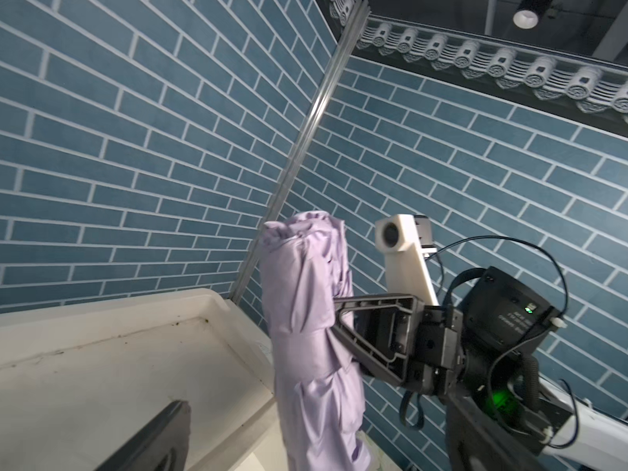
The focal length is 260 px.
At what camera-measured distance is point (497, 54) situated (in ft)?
1.95

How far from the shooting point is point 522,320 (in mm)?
224

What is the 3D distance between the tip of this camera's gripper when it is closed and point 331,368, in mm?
88

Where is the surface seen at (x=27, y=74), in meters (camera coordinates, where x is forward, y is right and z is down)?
(0.366, -0.378, -0.199)

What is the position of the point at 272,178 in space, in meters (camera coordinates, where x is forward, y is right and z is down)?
(0.825, -0.128, -0.160)

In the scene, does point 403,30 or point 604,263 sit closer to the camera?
point 604,263

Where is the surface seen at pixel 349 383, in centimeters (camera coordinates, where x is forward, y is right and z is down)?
(18.3, 2.5, 9.9)

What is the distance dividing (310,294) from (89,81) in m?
0.49

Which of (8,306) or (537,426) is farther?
(8,306)

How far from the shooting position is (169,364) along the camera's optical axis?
285 mm

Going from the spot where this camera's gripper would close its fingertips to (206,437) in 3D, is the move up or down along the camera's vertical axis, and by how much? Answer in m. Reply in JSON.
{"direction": "down", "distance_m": 0.120}

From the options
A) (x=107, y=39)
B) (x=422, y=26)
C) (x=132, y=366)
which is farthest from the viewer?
(x=422, y=26)

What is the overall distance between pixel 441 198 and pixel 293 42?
0.51 m

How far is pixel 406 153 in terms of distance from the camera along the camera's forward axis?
0.71 meters

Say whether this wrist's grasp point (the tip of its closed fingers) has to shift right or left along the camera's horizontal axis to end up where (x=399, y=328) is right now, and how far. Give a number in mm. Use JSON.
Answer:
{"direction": "right", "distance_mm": 64}

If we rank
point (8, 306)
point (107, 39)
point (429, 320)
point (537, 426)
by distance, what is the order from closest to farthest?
point (429, 320), point (537, 426), point (107, 39), point (8, 306)

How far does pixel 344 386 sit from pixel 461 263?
0.58m

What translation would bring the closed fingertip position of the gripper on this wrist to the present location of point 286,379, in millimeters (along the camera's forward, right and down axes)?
(82, -19, 35)

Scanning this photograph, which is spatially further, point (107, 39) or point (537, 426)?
point (107, 39)

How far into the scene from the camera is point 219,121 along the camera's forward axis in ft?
1.99

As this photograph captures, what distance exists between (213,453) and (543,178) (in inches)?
29.64

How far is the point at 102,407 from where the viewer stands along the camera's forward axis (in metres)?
0.22

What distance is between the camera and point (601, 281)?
20.90 inches

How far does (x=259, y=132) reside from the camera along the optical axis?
70.8 centimetres

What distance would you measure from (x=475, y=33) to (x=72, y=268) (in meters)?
0.97

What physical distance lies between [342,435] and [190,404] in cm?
17.1

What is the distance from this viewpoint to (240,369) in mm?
324
